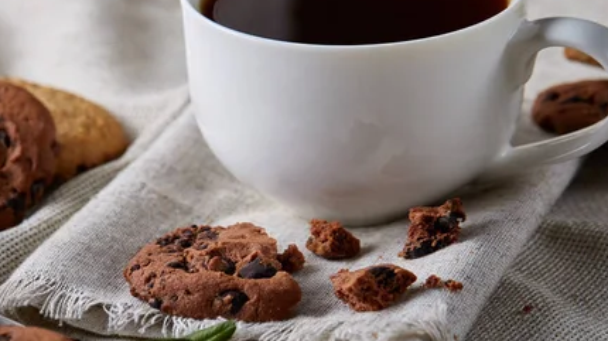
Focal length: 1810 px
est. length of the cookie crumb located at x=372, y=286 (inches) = 0.7
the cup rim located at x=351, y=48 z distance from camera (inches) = 16.9
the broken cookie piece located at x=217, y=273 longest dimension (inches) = 1.6
